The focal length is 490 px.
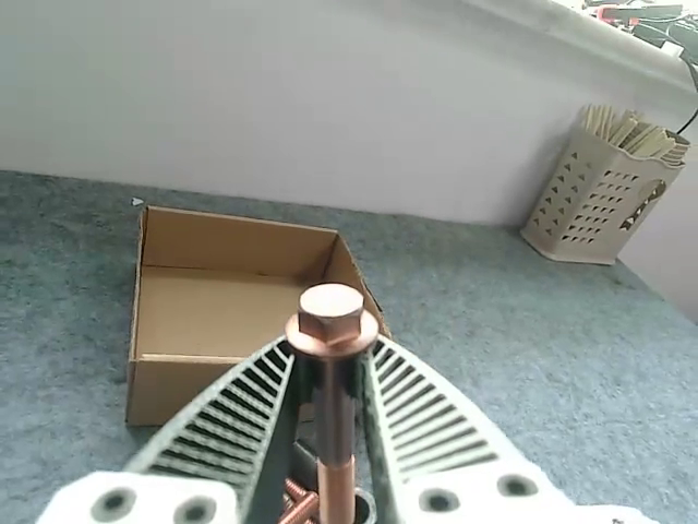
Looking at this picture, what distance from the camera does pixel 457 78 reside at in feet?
1.703

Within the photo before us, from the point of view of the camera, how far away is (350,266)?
0.383 metres

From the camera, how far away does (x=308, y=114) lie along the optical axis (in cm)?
48.3

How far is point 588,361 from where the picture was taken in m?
0.475

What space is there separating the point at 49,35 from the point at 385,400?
40.8 centimetres

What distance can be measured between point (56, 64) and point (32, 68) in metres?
0.017

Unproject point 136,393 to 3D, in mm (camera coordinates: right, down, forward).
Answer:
(-106, 66, 248)

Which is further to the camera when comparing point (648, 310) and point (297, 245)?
point (648, 310)

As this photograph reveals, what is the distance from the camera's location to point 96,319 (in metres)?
0.318

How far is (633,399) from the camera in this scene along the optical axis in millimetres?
448

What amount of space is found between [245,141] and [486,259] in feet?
1.008

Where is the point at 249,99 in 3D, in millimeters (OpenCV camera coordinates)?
(-92, -149, 454)

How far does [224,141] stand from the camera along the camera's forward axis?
0.469 metres

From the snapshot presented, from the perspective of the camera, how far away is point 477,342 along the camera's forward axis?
440mm

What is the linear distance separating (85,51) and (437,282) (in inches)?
14.51

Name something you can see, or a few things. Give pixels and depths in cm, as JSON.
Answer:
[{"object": "copper bolt", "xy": [329, 319], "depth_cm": 11.2}, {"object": "perforated basket", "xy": [602, 191], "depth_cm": 60.3}, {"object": "cardboard box", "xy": [187, 386], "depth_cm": 25.4}]

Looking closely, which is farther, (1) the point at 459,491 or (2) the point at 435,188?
(2) the point at 435,188

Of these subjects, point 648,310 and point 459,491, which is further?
point 648,310
